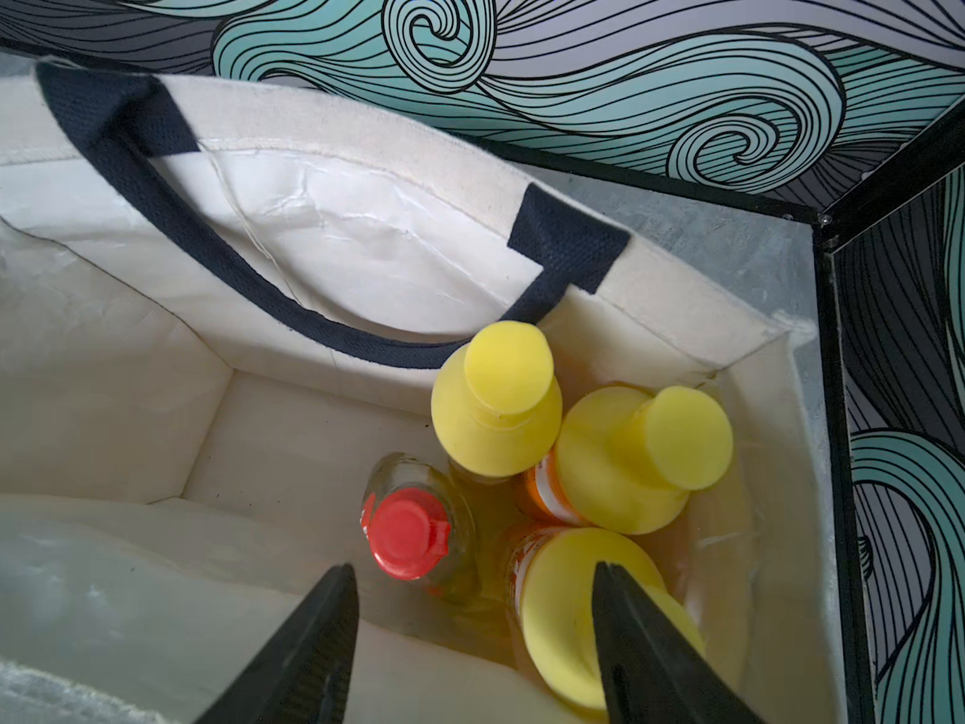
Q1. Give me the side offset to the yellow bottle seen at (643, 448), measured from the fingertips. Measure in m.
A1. 0.050 metres right

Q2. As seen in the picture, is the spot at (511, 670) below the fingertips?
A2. yes

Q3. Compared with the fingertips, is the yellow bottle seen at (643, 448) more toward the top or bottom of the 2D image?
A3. top

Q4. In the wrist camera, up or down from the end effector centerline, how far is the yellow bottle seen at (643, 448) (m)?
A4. 0.013 metres up

